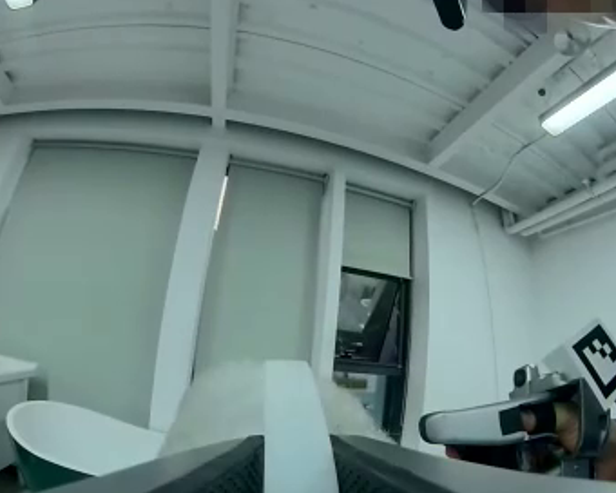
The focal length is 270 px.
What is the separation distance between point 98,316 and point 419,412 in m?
2.330

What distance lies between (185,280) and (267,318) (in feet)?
1.941

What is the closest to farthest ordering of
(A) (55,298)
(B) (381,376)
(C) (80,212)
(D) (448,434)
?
(D) (448,434) < (A) (55,298) < (C) (80,212) < (B) (381,376)

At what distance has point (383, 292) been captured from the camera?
7.419ft

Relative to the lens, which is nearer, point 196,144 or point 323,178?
point 196,144

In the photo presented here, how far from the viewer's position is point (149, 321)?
60.06 inches

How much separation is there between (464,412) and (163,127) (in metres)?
2.262

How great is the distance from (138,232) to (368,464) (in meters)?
2.023

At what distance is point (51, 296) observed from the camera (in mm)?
1366

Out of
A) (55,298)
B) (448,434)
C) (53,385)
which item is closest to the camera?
(448,434)

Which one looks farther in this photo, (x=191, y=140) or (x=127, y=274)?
(x=191, y=140)

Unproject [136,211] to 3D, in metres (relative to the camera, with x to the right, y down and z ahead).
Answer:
(-1.196, -0.292, 1.747)

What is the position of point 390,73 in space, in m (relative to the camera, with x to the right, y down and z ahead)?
(0.522, -1.107, 1.634)

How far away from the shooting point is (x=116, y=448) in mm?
1015

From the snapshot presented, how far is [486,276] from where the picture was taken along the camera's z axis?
2.238 meters

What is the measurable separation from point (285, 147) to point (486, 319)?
7.053 feet

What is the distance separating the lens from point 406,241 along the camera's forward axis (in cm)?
232.0

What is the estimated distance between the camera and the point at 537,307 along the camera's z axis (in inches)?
92.86

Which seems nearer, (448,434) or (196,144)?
(448,434)

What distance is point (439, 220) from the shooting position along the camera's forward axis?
7.428 ft

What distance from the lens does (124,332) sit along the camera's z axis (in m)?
1.451

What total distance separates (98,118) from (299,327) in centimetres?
218.3

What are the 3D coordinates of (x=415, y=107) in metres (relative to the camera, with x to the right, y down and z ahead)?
(0.757, -0.996, 1.852)
